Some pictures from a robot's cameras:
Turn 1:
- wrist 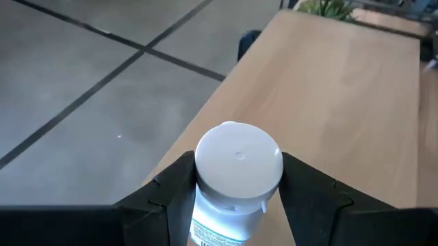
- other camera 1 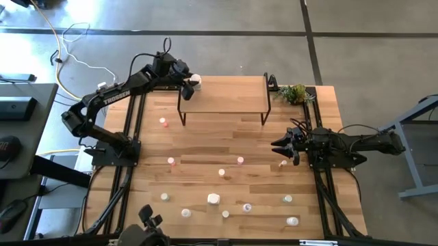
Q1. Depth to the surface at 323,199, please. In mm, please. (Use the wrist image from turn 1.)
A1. Along the camera's viewing axis, the surface at 323,199 is 66mm out.

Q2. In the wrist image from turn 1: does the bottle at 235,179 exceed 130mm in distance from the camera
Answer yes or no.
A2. No.

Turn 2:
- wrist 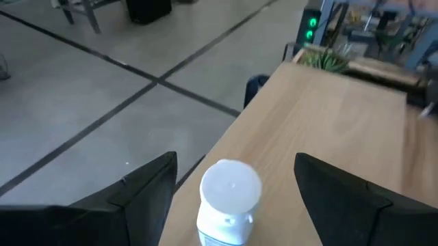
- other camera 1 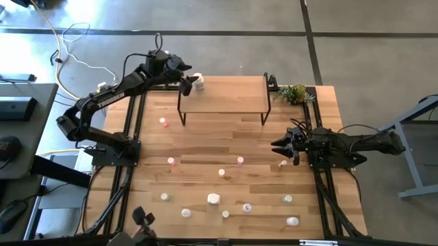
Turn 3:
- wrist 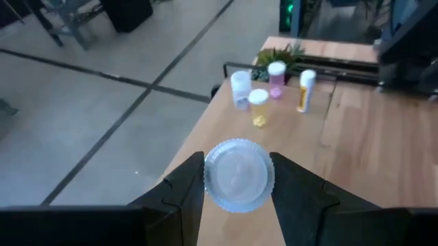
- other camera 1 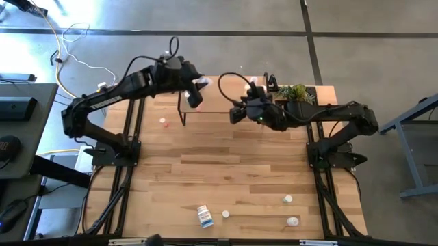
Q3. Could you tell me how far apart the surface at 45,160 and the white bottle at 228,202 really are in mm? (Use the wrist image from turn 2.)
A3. The Euclidean distance from the surface at 45,160 to the white bottle at 228,202 measures 1745mm.

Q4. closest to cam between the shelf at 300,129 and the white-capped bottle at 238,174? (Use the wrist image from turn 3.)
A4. From the camera's viewpoint, the closer of the shelf at 300,129 and the white-capped bottle at 238,174 is the white-capped bottle.

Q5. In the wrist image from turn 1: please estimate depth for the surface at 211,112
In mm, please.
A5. From where the picture was taken, the surface at 211,112 is about 228mm away.

